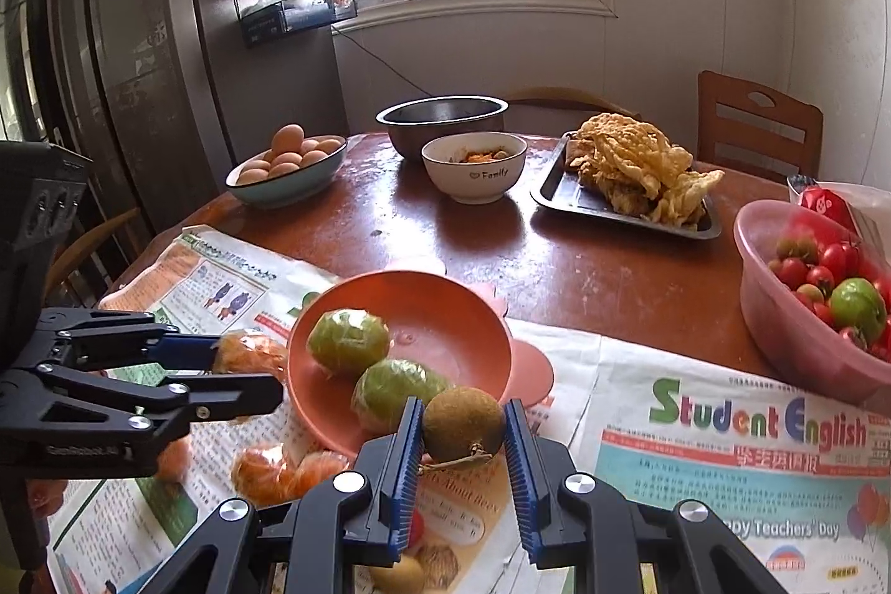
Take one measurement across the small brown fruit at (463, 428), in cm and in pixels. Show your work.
Actual span ~ 2.2 cm
Edges: (456, 386), (468, 456)
Span in the image = sqrt((468 - 456)**2 + (456 - 386)**2) = 71 px
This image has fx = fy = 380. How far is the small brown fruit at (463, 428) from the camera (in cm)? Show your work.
Depth = focal length * actual span / span in the image = 380 * 2.2 / 71 = 11.8 cm
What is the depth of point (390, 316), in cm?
27.4
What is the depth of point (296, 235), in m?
0.395
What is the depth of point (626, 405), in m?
0.208
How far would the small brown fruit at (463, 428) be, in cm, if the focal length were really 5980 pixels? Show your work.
Depth = focal length * actual span / span in the image = 5980 * 2.2 / 71 = 185.3 cm
